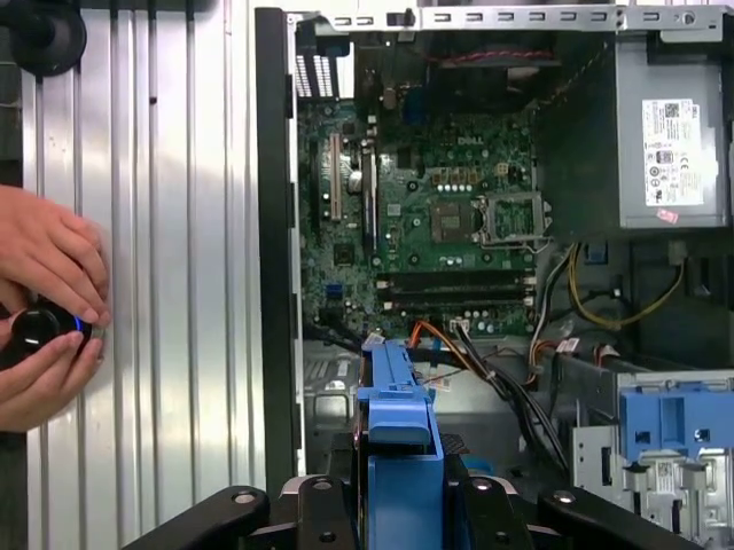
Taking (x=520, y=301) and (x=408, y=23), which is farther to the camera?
(x=520, y=301)

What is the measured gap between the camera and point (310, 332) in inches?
17.48

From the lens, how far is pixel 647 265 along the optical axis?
1.495 ft

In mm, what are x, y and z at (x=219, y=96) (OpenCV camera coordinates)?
(-155, -198, 483)

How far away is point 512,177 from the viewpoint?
0.469 metres

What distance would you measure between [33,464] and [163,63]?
0.448 meters

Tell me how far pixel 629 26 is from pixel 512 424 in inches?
14.86

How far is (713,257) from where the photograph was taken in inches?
13.20

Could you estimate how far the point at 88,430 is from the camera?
1.571 feet

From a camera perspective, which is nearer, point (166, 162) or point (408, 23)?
point (408, 23)

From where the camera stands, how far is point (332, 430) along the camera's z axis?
0.481m

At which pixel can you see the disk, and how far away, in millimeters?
(399, 424), 130 millimeters

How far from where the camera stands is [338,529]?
9.3 centimetres

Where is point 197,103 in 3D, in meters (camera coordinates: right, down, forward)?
(-0.179, -0.191, 0.483)

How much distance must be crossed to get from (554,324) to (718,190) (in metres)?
0.196

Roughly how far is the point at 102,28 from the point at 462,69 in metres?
0.399

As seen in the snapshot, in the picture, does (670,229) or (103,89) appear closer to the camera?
(670,229)

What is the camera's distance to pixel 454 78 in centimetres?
34.8
